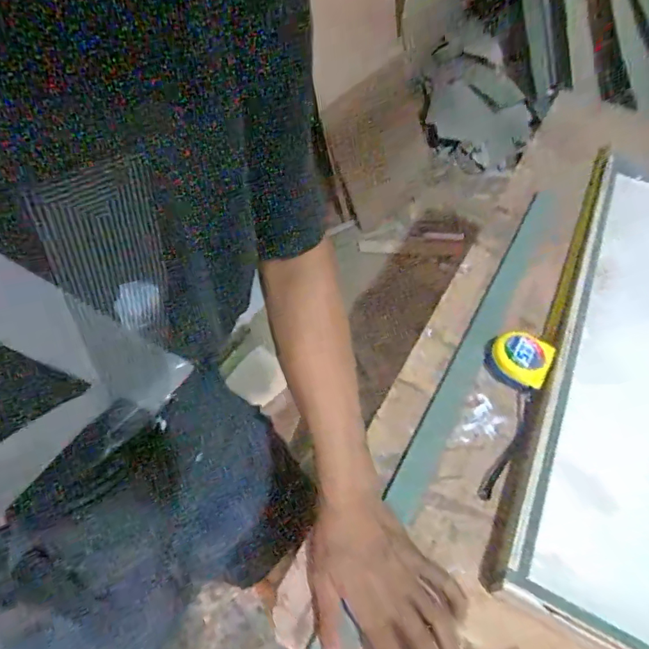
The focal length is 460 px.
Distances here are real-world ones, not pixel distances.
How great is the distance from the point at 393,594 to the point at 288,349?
221 millimetres

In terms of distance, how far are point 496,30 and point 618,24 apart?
2.680 ft

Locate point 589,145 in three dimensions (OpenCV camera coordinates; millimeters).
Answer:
(536, -362, 934)

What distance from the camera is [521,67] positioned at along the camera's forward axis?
2.13m

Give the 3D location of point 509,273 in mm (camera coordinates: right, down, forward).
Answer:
(300, -83, 750)

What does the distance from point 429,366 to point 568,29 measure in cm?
206.6

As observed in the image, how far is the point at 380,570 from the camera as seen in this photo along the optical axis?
38.4cm

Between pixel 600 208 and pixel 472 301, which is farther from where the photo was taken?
pixel 600 208

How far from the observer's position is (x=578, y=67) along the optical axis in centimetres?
181.1

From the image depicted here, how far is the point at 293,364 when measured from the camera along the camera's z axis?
0.42 meters

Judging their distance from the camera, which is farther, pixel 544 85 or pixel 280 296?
pixel 544 85

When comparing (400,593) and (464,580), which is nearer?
(400,593)

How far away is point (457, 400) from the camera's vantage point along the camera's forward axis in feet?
1.77

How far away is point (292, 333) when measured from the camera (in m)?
0.42

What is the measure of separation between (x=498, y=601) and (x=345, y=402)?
0.22 m

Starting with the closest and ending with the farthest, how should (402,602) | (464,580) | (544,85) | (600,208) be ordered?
(402,602) → (464,580) → (600,208) → (544,85)

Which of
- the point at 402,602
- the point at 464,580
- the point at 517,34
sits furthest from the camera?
the point at 517,34

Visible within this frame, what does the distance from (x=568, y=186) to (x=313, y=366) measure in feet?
2.39

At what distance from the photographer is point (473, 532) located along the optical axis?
0.45 meters

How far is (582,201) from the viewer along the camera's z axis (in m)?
0.83

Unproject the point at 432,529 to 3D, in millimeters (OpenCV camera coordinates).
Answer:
(105, 200, 450)

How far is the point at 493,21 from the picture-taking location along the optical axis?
2.31 m

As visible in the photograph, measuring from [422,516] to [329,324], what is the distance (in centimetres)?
21.7
